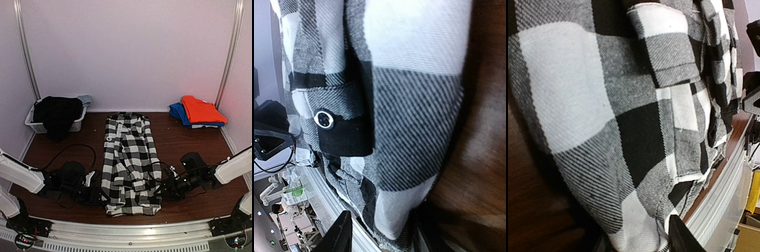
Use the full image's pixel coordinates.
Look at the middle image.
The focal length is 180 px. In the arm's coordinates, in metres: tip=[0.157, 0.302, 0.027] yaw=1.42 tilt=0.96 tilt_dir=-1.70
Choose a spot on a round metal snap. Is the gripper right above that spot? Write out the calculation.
Round metal snap: at (323, 119)
Going straight down, the gripper lands at: (381, 220)
Error right in the picture ≈ -0.034 m
Error up in the picture ≈ 0.053 m
Picture right, in the arm's axes = (cos(yaw), sin(yaw)) = (cos(1.42), sin(1.42)) = (0.150, 0.989)
Picture up, in the arm's axes = (-sin(yaw), cos(yaw)) = (-0.989, 0.150)
Move = error right × picture right + error up × picture up = -0.034 × (0.150, 0.989) + 0.053 × (-0.989, 0.150) = (-0.058, -0.026) m
New position = tip + move = (0.157, 0.302) + (-0.058, -0.026) = (0.099, 0.276) m
Distance to move = √((-0.058)² + (-0.026)²) = 0.064 m
Lined up (within 0.02 m)? 0.064 ≥ 0.02, so no
